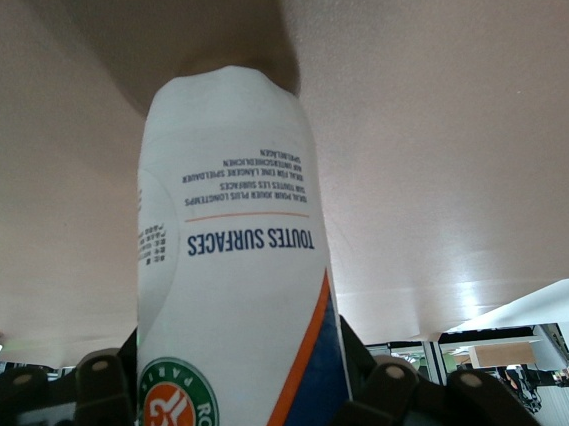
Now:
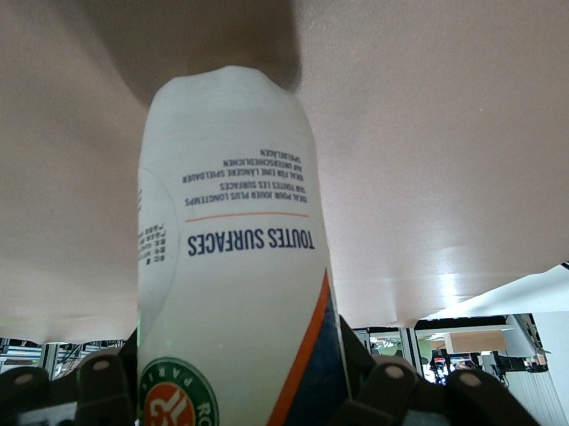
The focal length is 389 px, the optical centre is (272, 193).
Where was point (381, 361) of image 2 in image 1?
on the gripper
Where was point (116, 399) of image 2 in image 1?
on the gripper
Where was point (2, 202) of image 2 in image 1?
[11, 219]
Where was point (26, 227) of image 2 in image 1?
[37, 245]
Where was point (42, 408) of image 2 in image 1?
on the gripper
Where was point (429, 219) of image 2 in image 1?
[447, 223]
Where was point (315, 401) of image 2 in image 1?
moved
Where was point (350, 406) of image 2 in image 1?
on the gripper
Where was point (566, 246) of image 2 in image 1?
out of view
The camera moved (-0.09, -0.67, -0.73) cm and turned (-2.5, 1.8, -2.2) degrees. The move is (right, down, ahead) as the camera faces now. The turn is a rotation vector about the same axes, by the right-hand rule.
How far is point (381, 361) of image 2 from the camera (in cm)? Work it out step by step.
Same point in image 1: it moves with the camera, so can't triangulate
Estimated depth ~ 11.8 cm
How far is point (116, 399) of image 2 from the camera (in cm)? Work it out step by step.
Same point in image 1: it moves with the camera, so can't triangulate
Estimated depth ~ 9.0 cm
